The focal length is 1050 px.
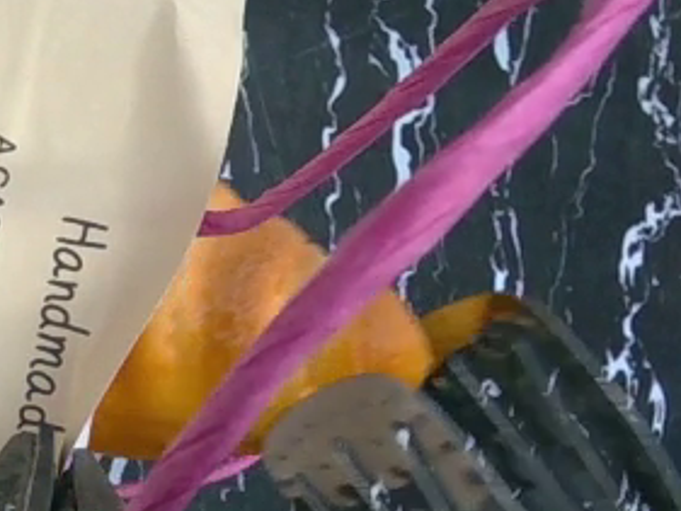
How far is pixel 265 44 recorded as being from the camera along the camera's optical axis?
0.373 m

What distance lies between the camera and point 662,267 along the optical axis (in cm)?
54.1

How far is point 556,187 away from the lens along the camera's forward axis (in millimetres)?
485

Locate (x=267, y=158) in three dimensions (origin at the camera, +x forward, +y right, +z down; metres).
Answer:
(0.374, -0.027, -0.034)

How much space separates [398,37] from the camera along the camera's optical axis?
419 mm

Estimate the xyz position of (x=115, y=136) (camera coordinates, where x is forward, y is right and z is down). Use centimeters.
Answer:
(16.1, -3.5, -1.9)

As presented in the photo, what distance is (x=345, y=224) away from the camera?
0.398 m

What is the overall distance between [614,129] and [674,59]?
57 mm

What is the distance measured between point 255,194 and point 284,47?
0.053 metres

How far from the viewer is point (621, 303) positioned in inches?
20.38

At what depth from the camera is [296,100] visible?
383 millimetres

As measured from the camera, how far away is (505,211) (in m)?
0.462

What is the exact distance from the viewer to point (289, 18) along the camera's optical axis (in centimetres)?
38.2

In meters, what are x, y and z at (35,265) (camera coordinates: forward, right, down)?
(0.154, -0.046, 0.001)
